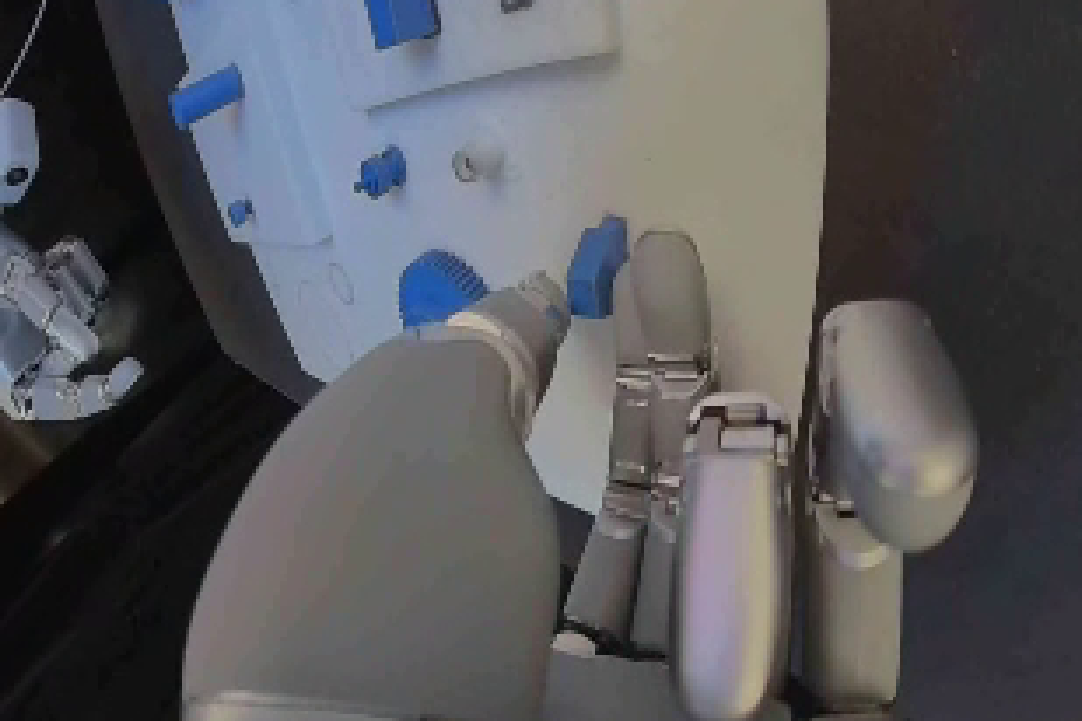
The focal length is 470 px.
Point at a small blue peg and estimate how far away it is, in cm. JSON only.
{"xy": [597, 267], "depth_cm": 12.9}
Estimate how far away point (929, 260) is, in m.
0.097
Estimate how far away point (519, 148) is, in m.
0.150
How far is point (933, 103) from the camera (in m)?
0.080
